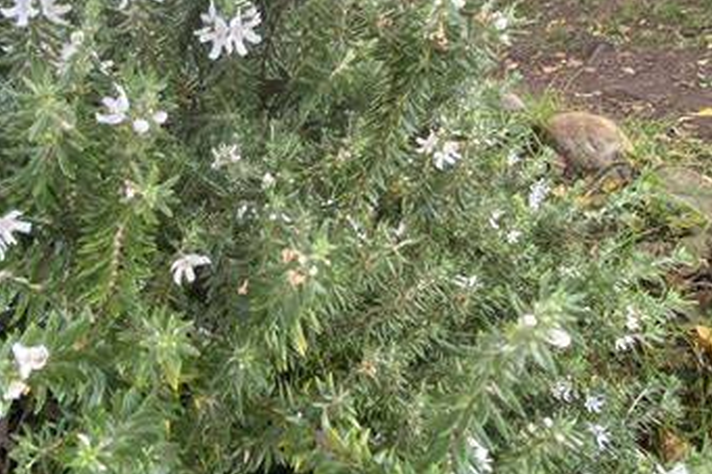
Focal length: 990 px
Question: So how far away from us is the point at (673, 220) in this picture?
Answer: Somewhere near 2.26 metres.

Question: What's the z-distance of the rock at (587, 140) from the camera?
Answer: Looks like 2.58 metres.

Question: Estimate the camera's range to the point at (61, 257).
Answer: Estimated at 1.11 metres.

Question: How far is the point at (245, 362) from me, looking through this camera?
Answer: Somewhere near 1.11 metres.

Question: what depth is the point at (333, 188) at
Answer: Its depth is about 1.24 metres.

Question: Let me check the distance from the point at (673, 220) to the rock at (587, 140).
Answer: Roughly 0.38 metres.

